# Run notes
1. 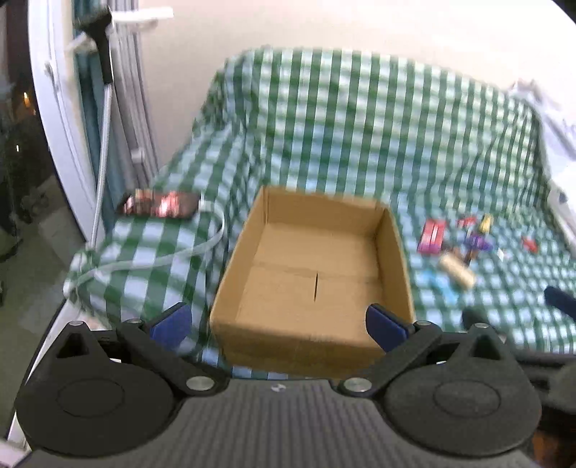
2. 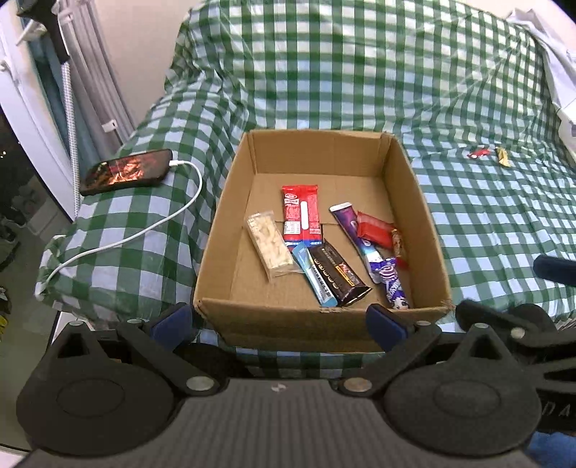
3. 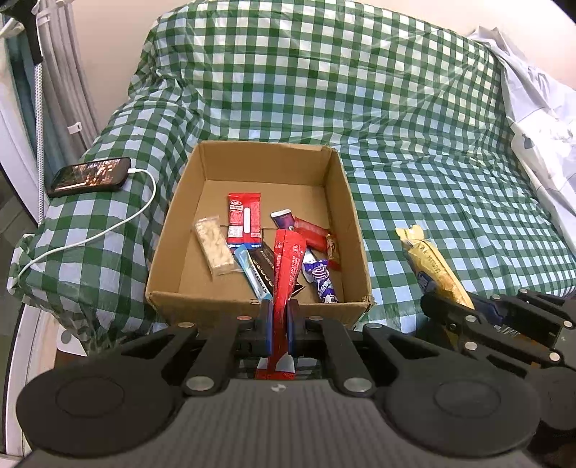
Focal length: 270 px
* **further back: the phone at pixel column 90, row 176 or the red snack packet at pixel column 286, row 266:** The phone
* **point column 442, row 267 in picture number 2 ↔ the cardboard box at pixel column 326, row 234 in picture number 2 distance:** 20.3 cm
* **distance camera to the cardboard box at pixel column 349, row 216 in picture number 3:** 40.3 cm
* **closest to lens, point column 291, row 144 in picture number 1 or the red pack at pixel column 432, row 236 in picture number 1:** The red pack at pixel column 432, row 236 in picture number 1
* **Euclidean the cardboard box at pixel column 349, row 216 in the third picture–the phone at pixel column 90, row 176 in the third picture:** 42.7 cm
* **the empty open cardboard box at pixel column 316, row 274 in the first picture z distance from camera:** 53.5 cm
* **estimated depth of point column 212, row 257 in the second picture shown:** 31.3 cm
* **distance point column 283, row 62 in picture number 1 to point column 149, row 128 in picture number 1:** 61.8 cm
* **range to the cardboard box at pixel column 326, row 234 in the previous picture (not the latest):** 42.8 cm
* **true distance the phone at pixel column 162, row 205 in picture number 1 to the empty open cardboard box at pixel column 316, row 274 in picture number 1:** 33.0 cm
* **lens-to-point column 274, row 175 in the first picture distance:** 78.9 cm
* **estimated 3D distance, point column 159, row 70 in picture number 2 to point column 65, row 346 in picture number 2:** 101.6 cm
